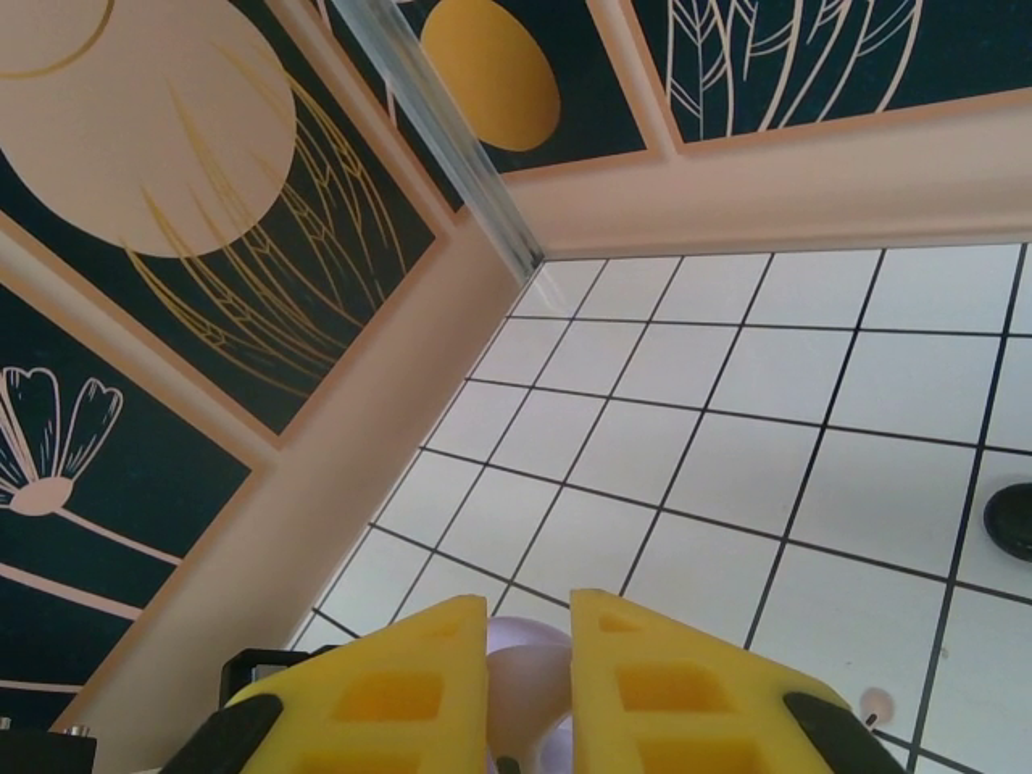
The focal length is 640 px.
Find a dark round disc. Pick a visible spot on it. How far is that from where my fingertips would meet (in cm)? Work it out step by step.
Where the fingertips would meet: at (529, 628), depth: about 9.3 cm
Dark round disc: at (1008, 508), depth: about 37.6 cm
Forward = object depth - fingertip depth = 37.6 - 9.3 = 28.3 cm
Right of the fingertips: about 29.2 cm
Down from the fingertips: about 3.4 cm
Distance = sqrt(forward^2 + right^2 + down^2) = sqrt(28.3^2 + 29.2^2 + 3.4^2) = 40.8 cm
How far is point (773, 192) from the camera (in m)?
0.626
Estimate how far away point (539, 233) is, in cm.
86.2
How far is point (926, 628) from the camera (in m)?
0.373
